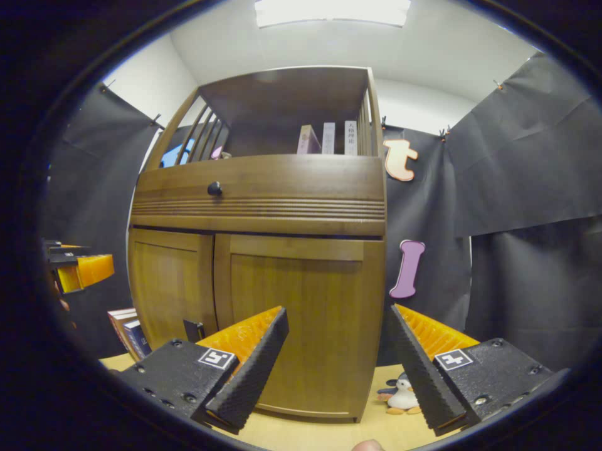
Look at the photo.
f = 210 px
**Question:** The point at [414, 357] vs the point at [478, 290]: is the first one nearer the camera?
**Answer:** Yes

**Question:** Less than 0.2 metres between the lens and the point at [292, 353]?
**Answer:** No

**Question:** What is the true 3D distance from the point at [423, 126] to the point at [478, 290], in m?
**Answer:** Straight line: 1.233 metres.

